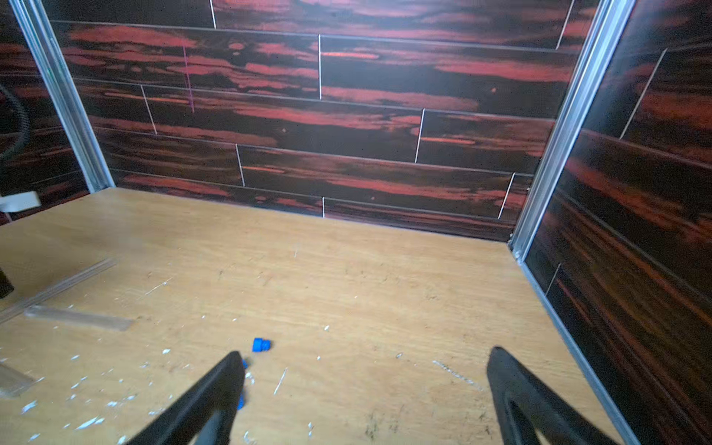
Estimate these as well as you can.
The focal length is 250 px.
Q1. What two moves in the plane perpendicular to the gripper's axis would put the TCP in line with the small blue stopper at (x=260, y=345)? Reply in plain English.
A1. You'd move 0.133 meters to the left and 0.196 meters down.

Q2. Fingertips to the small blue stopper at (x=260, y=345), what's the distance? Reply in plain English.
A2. roughly 0.287 meters

